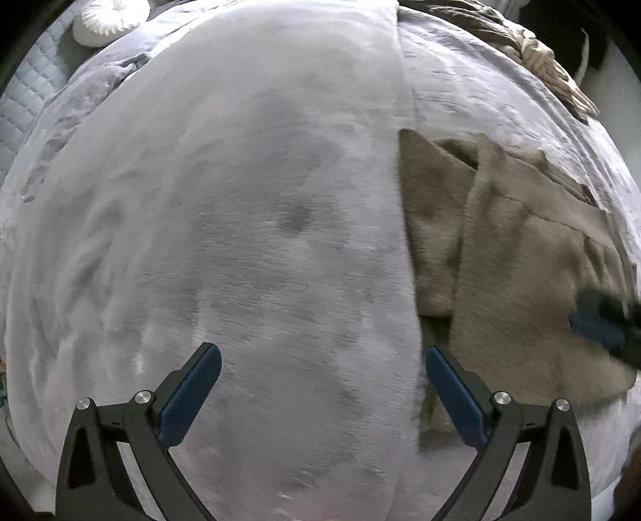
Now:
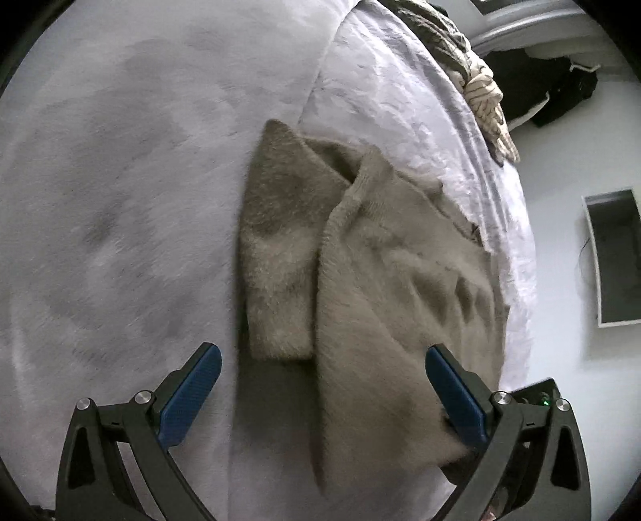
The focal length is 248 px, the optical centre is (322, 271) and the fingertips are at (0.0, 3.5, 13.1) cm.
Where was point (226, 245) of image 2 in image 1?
[398, 226]
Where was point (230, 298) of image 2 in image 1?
[409, 267]
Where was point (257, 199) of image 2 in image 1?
[412, 191]
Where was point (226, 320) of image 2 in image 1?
[408, 285]
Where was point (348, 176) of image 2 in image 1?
[471, 163]
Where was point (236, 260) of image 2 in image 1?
[408, 239]
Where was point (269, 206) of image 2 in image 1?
[423, 195]
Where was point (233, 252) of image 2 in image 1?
[405, 232]
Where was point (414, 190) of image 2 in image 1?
[525, 165]
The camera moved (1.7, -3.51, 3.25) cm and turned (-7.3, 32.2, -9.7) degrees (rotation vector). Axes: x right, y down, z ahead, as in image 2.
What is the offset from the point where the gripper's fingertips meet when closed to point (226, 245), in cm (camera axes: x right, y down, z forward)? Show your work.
Match in image 1: (398, 226)
Lens distortion: small
With the camera's turn undone = (398, 226) rotated by (7.3, -32.2, 9.7) degrees = (265, 195)
Disparity in y = 195 - 245 = -50 px
Pixels from centre = 195 - 271 = -76 px
Depth = (focal length · move down - pixels from centre · move ahead) / disparity = (248 · (-3.51) - (-76) · 3.25) / (-50) = (-870.48 - (-247)) / (-50) = -623.48 / (-50) = 12.5 cm
Right of the camera ≈ -5.1 cm
Down from the camera ≈ -1.4 cm
Offset = (right, down, depth) - fingertips = (-5.1, -1.4, 12.5) - (0.0, 3.5, 13.1) = (-5.1, -4.9, -0.6) cm
Would closing now pinch that exact spot? no
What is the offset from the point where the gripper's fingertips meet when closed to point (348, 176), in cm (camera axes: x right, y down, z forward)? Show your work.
Match in image 1: (471, 163)
Lens distortion: too large to triangulate
Depth ≈ 17.5 cm
Right of the camera ≈ 2.0 cm
Down from the camera ≈ -7.1 cm
Offset = (right, down, depth) - fingertips = (2.0, -7.1, 17.5) - (0.0, 3.5, 13.1) = (2.0, -10.6, 4.4) cm
Would closing now pinch that exact spot? no
